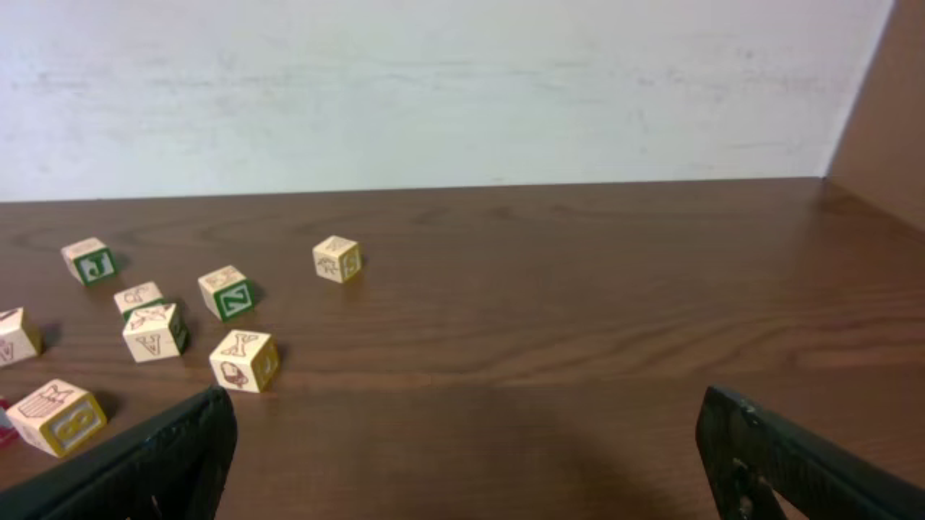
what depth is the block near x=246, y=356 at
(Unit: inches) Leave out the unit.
12.1
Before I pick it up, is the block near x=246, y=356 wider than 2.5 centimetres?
yes
